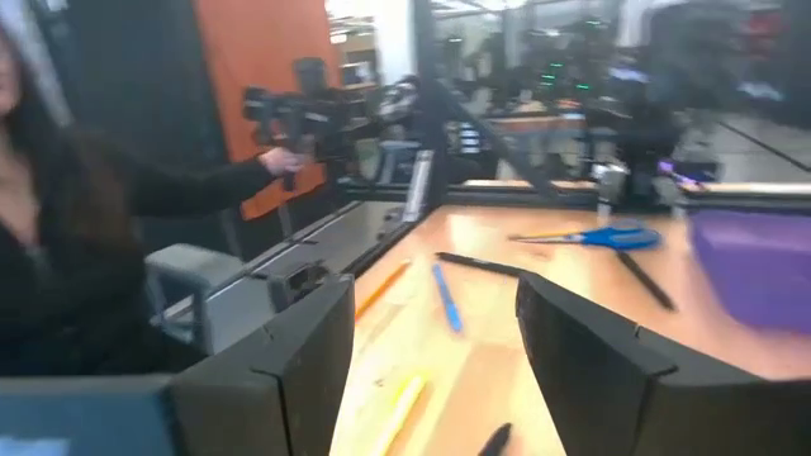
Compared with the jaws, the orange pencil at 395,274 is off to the left.
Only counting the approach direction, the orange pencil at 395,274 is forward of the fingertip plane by thirty-nine centimetres.
